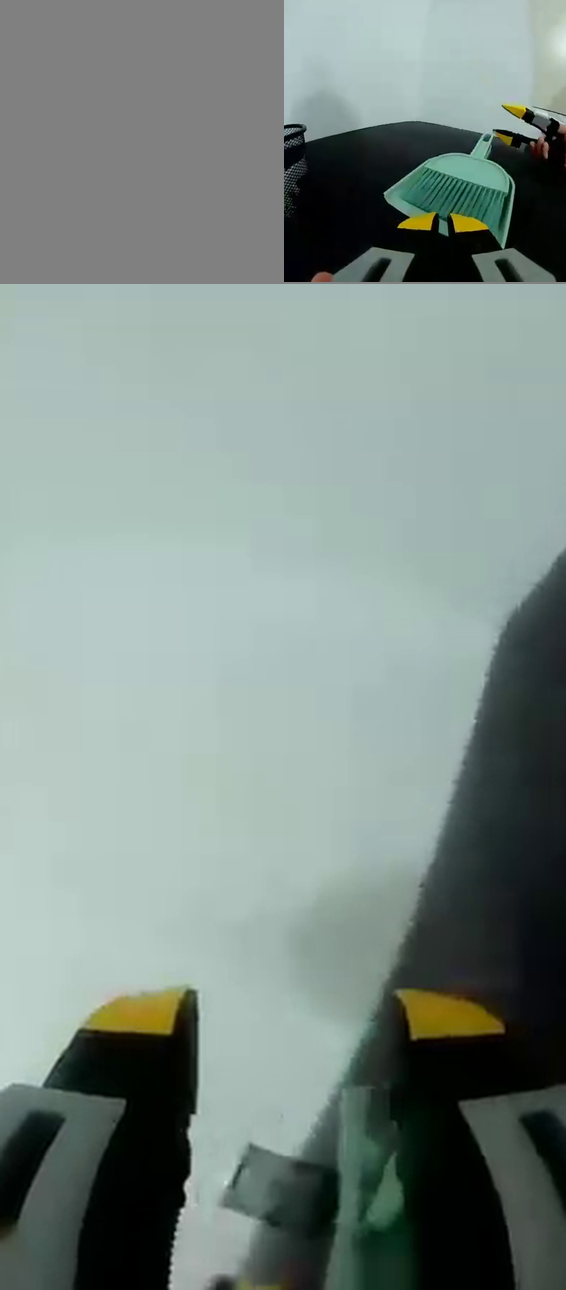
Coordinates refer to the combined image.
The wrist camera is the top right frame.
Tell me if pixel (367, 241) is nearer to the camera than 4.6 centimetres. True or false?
false
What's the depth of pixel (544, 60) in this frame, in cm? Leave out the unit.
36
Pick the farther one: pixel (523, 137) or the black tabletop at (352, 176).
pixel (523, 137)
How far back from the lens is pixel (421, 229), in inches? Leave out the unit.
3
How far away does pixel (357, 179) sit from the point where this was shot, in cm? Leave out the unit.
21
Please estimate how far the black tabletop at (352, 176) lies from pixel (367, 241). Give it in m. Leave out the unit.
0.13
